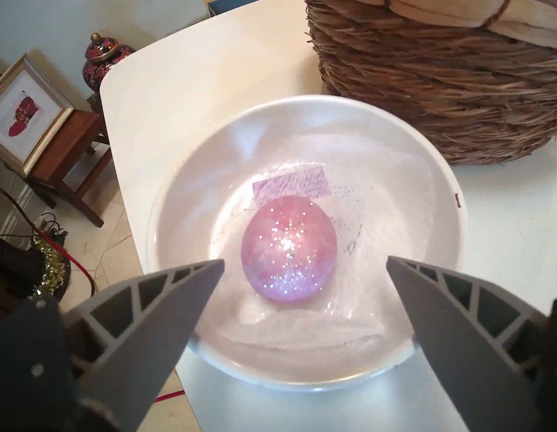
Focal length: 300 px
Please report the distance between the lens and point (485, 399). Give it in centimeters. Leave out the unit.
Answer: 6.3
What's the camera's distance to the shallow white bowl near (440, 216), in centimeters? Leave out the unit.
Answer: 12.8
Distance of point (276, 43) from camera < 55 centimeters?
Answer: Yes
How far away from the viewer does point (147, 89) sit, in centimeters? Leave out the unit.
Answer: 26.5
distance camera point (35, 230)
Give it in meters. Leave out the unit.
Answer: 1.038
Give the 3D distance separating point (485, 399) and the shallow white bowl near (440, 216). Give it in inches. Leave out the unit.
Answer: 3.3
